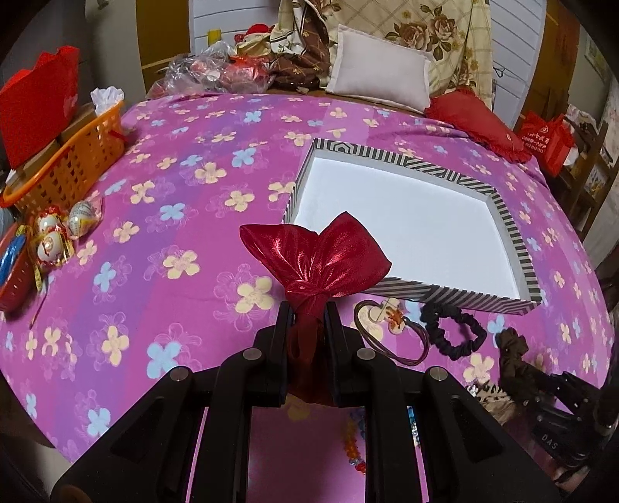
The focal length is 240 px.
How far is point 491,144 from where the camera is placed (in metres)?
0.526

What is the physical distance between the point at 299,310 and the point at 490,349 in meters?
0.229

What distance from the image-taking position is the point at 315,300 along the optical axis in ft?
0.379

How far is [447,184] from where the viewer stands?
0.337m

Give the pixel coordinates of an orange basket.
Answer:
(77, 163)

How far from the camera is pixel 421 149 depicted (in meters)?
0.431

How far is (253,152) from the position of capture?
33.9 centimetres

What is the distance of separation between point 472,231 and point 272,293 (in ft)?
0.964

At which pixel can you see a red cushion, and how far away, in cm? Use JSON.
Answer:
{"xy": [476, 124], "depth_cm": 55.1}

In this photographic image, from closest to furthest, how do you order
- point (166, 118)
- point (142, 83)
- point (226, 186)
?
point (226, 186) → point (166, 118) → point (142, 83)

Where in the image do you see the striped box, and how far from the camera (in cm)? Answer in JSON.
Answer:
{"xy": [406, 163], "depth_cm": 32.8}

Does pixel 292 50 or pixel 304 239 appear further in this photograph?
pixel 292 50

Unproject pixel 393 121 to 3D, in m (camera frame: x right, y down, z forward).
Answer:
(0.209, -0.316, 0.480)

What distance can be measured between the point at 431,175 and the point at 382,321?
0.867ft

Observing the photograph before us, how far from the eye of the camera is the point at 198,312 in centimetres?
20.0

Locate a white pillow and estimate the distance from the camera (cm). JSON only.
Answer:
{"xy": [383, 77], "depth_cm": 67.0}

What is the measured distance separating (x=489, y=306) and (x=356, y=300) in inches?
6.09

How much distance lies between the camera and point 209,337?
187 millimetres

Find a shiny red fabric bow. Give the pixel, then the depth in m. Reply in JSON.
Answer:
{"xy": [321, 259], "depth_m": 0.127}

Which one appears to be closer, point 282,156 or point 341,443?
point 341,443

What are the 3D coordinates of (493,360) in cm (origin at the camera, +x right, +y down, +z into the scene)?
(20.1, 11.5, 17.8)

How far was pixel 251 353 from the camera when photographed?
7.6cm

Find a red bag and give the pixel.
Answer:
[39,108]
